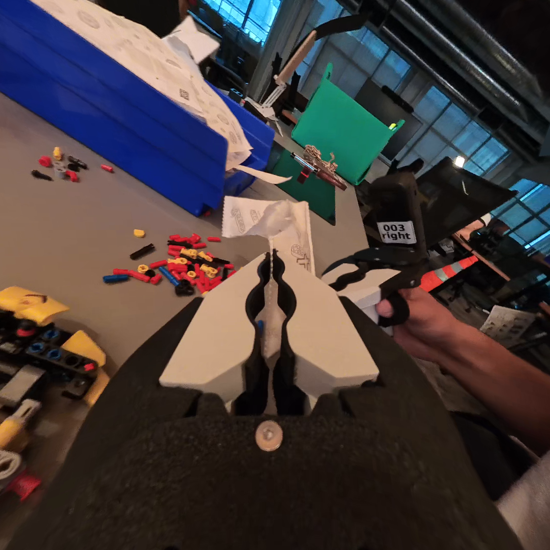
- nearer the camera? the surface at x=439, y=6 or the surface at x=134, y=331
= surface at x=134, y=331
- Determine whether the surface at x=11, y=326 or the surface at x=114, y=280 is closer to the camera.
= surface at x=11, y=326
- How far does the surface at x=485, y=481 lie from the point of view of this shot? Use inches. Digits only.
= 11
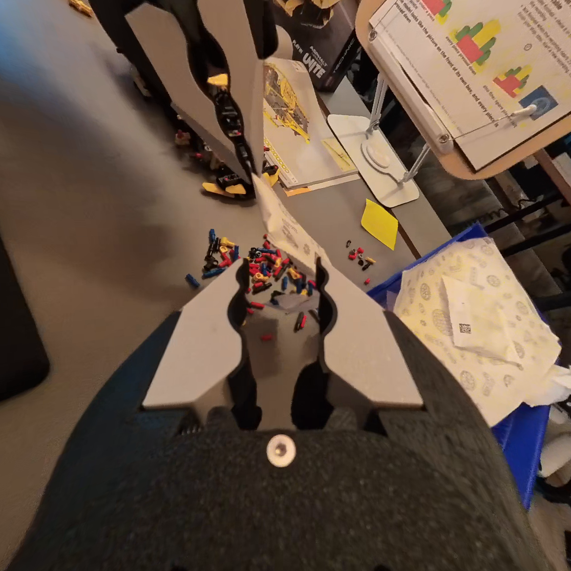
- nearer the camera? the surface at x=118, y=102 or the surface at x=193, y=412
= surface at x=193, y=412
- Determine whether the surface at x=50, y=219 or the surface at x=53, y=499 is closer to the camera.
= surface at x=53, y=499
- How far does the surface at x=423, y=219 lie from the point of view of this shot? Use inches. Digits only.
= 20
